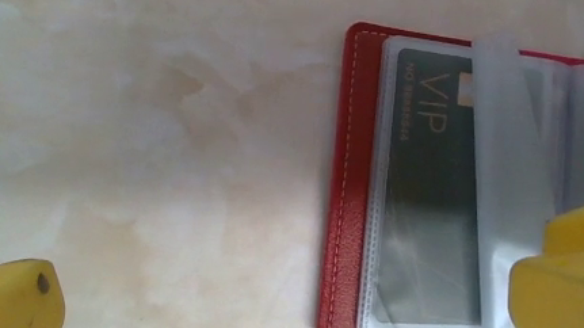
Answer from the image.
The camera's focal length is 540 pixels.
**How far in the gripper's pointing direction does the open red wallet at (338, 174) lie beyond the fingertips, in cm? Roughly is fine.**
About 8 centimeters

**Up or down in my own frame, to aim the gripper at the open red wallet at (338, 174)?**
Down

